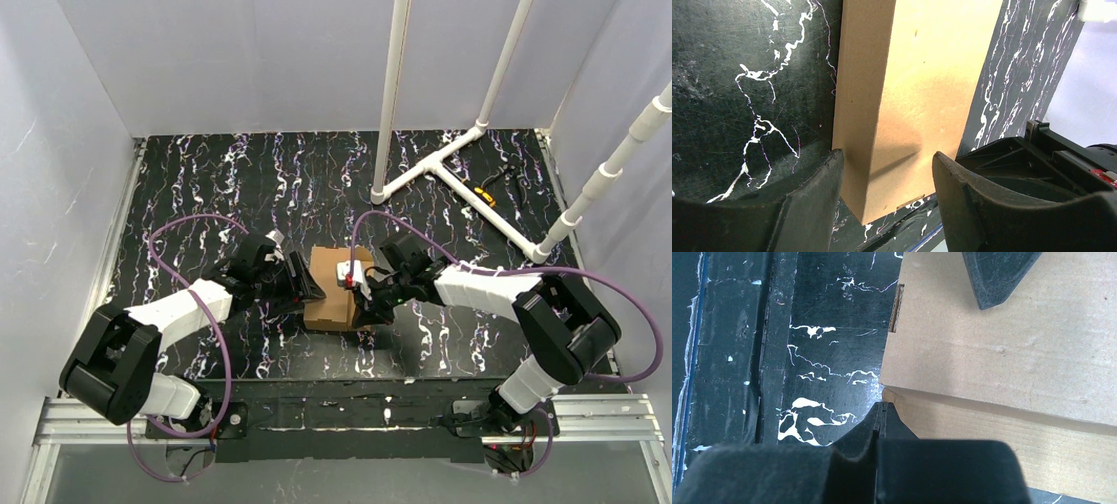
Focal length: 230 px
**Question:** how far to the box at 1008,356 from the fingertips
Tell me briefly.
**Answer:** Distance from the claw tips to the box at 1008,356 is estimated at 80 mm.

